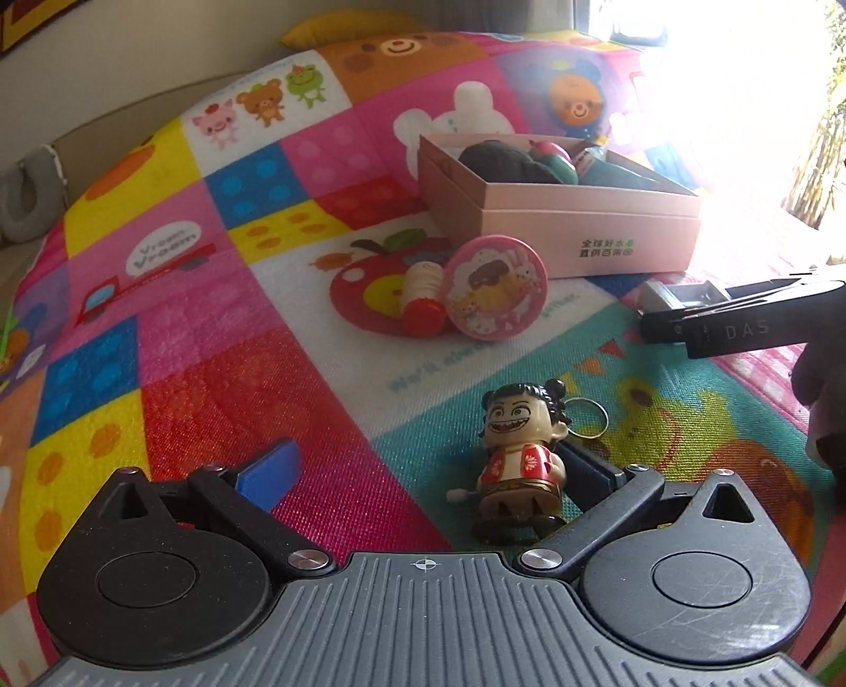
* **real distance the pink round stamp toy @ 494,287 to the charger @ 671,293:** 13.1 centimetres
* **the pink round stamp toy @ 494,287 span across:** 5.7 centimetres
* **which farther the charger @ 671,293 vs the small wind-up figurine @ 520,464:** the charger
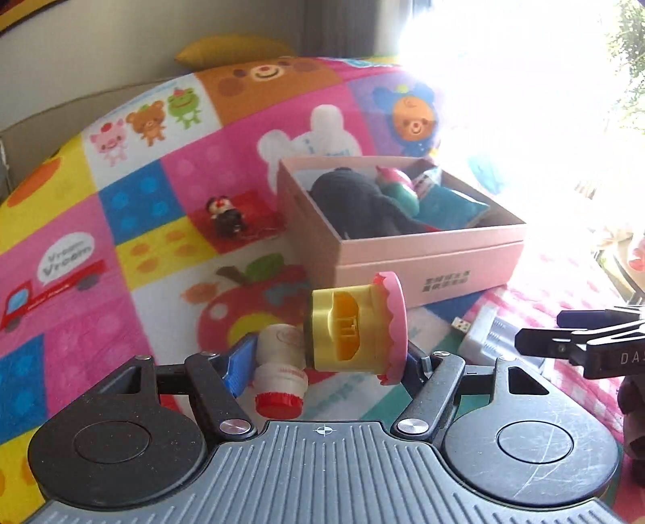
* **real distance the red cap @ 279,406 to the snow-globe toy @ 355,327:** 4.4 centimetres
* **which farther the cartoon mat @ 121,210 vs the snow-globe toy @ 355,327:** the cartoon mat
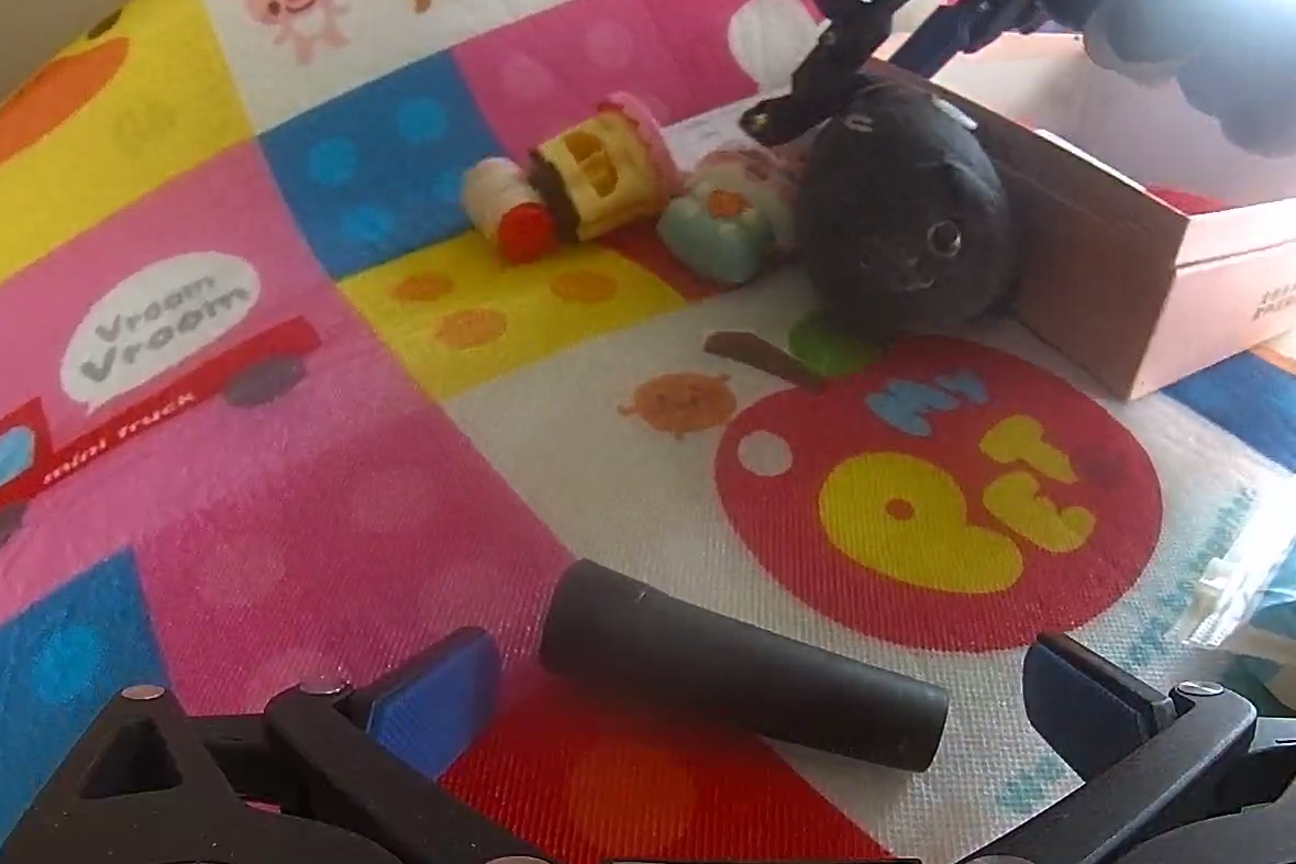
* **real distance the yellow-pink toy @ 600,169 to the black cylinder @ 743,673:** 22.6 centimetres
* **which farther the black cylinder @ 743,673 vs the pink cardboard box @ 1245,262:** the pink cardboard box
